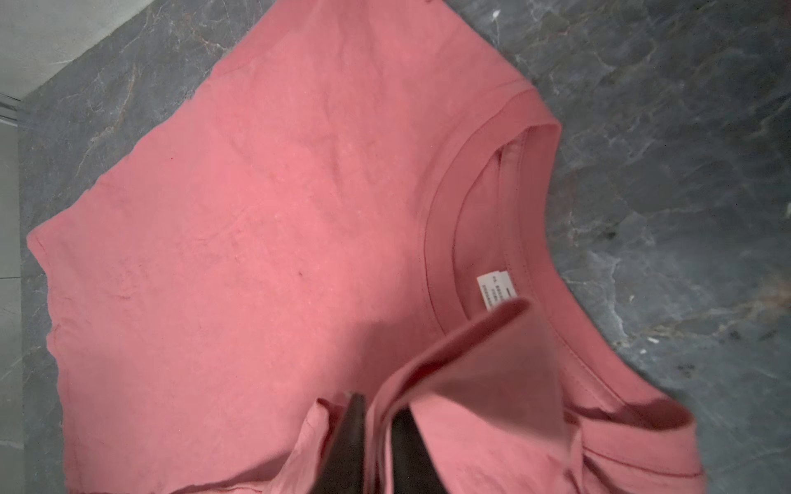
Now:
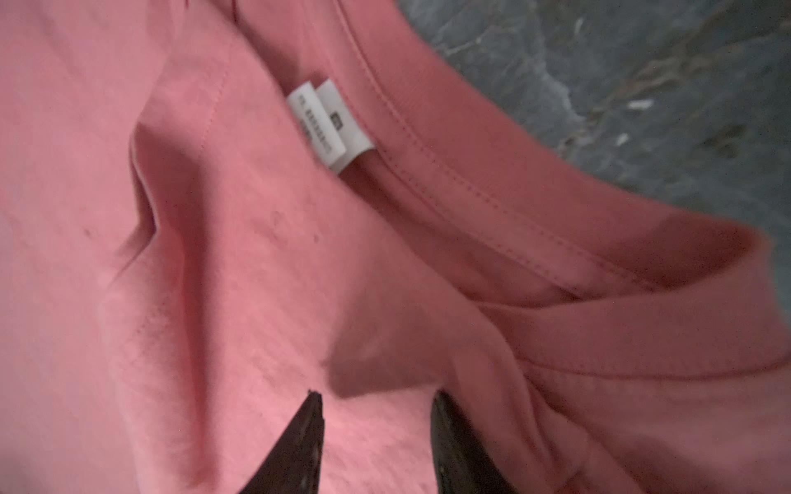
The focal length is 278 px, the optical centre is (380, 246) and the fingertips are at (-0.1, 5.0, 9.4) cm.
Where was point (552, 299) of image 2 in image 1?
[598, 413]
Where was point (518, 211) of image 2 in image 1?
[589, 369]
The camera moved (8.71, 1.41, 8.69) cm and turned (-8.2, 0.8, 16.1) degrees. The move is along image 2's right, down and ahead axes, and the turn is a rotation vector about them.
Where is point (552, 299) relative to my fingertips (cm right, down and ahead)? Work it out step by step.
In image 1: (598, 413)
Lens distortion: small
With the camera's turn undone = (598, 413) rotated by (8.2, -0.8, -16.1) degrees = (610, 302)
Disparity in x = 610 − 552 = 58 px
Pixels from centre = 610 − 380 = 230 px
Depth = (focal length × move right − pixels from centre × move ahead) / disparity = (278 × 8.71 − 230 × 8.69) / 58 = (2421.38 − 1998.7) / 58 = 422.68 / 58 = 7.3 cm
Right of the camera = (x − centre x) × depth / focal length = (552 − 380) × 7.3 / 278 = 4.5 cm
Down from the camera = (y − centre y) × depth / focal length = (299 − 246) × 7.3 / 278 = 1.4 cm
From the fingertips = (right, down, depth) − fingertips = (4.5, 1.4, 7.3) − (-0.1, 5.0, 9.4) = (4.6, -3.6, -2.1) cm
Between the fingers? no
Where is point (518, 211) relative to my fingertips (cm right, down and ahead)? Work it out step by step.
In image 1: (589, 369)
Lens distortion: small
With the camera's turn undone = (589, 369) rotated by (8.2, -0.8, -16.1) degrees = (595, 265)
Disparity in x = 595 − 518 = 77 px
Pixels from centre = 595 − 380 = 215 px
Depth = (focal length × move right − pixels from centre × move ahead) / disparity = (278 × 8.71 − 215 × 8.69) / 77 = (2421.38 − 1868.35) / 77 = 553.03 / 77 = 7.2 cm
Right of the camera = (x − centre x) × depth / focal length = (518 − 380) × 7.2 / 278 = 3.6 cm
Down from the camera = (y − centre y) × depth / focal length = (211 − 246) × 7.2 / 278 = -0.9 cm
From the fingertips = (right, down, depth) − fingertips = (3.6, -0.9, 7.2) − (-0.1, 5.0, 9.4) = (3.7, -5.9, -2.2) cm
Between the fingers? no
